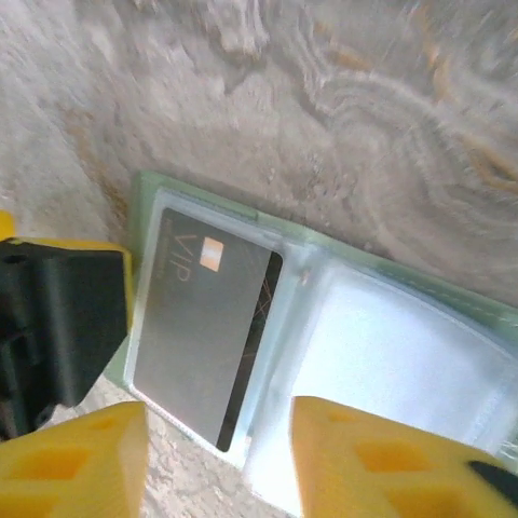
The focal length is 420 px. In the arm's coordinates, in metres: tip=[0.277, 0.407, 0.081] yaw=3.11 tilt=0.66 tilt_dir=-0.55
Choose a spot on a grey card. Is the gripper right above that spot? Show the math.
Grey card: at (196, 324)
Spot straight below the gripper: (322, 339)
Error right in the picture ≈ -0.049 m
Error up in the picture ≈ 0.000 m
Picture right, in the arm's axes = (cos(yaw), sin(yaw)) = (cos(3.11), sin(3.11)) = (-1.000, 0.032)
Picture up, in the arm's axes = (-sin(yaw), cos(yaw)) = (-0.032, -1.000)
Move = error right · picture right + error up · picture up = -0.049 · (-1.000, 0.032) + 0.000 · (-0.032, -1.000) = (0.049, -0.002) m
Target = tip + move = (0.277, 0.407) + (0.049, -0.002) = (0.326, 0.405) m
Distance to move = √(0.049² + (-0.002)²) = 0.049 m
Lined up (within 0.02 m)? 0.049 ≥ 0.02, so no
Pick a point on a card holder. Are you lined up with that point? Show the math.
Card holder: at (408, 356)
Spot straight below the gripper: (322, 339)
Error right in the picture ≈ 0.028 m
Error up in the picture ≈ -0.001 m
Picture right, in the arm's axes = (cos(yaw), sin(yaw)) = (cos(3.11), sin(3.11)) = (-1.000, 0.032)
Picture up, in the arm's axes = (-sin(yaw), cos(yaw)) = (-0.032, -1.000)
Move = error right · picture right + error up · picture up = 0.028 · (-1.000, 0.032) + (-0.001) · (-0.032, -1.000) = (-0.028, 0.002) m
Target = tip + move = (0.277, 0.407) + (-0.028, 0.002) = (0.249, 0.409) m
Distance to move = √((-0.028)² + 0.002²) = 0.028 m
Lined up (within 0.02 m)? 0.028 ≥ 0.02, so no
